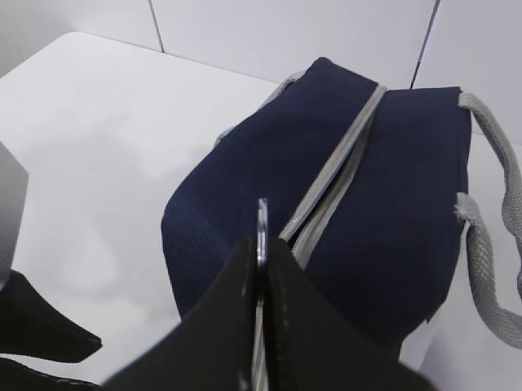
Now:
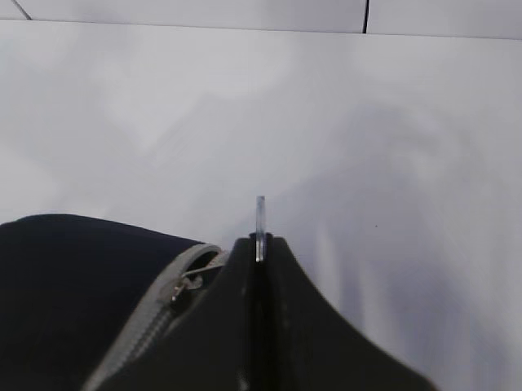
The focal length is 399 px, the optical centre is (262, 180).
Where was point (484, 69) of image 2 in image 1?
[488, 160]
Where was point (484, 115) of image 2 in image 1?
[482, 188]
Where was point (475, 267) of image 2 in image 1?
[458, 283]
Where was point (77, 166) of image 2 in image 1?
[185, 155]
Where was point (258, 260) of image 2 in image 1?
on the gripper
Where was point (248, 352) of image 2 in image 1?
on the gripper
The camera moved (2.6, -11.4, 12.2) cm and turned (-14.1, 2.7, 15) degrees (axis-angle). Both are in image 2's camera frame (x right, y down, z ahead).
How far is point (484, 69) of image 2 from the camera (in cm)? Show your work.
Match in image 1: (488, 160)
Lens distortion: small
Corrected for the turn = (488, 160) rotated by (14.1, -2.7, -15) degrees = (451, 2)
Disparity in y = 2 - 69 = -67 px
Pixels from centre = 2 - 180 = -178 px
Depth = (focal length × move down - pixels from centre × move ahead) / disparity = (399 × (-11.4) - (-178) × 12.2) / (-67) = (-4548.6 - (-2171.6)) / (-67) = -2377 / (-67) = 35.5 cm
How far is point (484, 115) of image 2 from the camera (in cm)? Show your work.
Match in image 1: (482, 188)
Lens distortion: small
Corrected for the turn = (482, 188) rotated by (14.1, -2.7, -15) degrees = (449, 34)
Disparity in y = 34 - 115 = -81 px
Pixels from centre = 34 - 180 = -146 px
Depth = (focal length × move down - pixels from centre × move ahead) / disparity = (399 × (-11.4) - (-146) × 12.2) / (-81) = (-4548.6 - (-1781.2)) / (-81) = -2767.4 / (-81) = 34.2 cm
